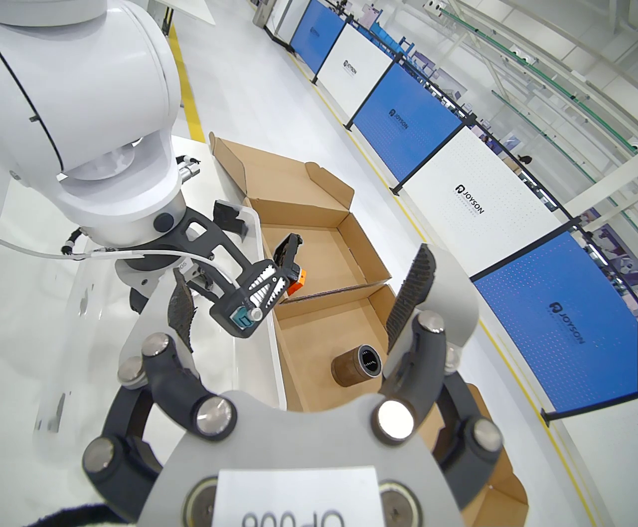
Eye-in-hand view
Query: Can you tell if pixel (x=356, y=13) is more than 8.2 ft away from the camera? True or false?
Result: True.
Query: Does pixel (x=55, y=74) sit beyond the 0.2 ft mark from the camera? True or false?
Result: True.
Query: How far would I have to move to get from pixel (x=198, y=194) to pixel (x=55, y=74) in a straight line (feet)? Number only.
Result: 1.3
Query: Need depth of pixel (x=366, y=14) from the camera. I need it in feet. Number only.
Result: 13.3
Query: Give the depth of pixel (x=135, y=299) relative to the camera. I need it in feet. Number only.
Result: 0.7
